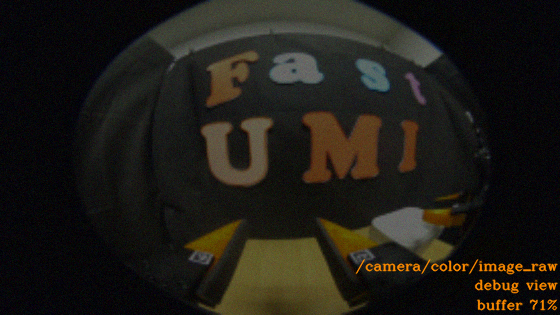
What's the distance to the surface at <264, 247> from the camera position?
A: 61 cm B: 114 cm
A: 61 cm

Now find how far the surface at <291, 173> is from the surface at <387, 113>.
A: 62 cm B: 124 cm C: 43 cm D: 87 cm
A: 62 cm

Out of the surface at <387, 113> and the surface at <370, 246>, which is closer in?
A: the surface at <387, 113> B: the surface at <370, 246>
B: the surface at <370, 246>

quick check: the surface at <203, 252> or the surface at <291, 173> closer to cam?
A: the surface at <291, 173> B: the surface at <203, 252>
B: the surface at <203, 252>

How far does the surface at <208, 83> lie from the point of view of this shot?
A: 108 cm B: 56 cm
B: 56 cm

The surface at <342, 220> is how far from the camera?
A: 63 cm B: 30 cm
A: 63 cm

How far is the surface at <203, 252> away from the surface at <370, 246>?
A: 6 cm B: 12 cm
B: 12 cm

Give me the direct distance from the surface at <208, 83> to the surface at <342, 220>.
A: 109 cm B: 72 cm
A: 109 cm

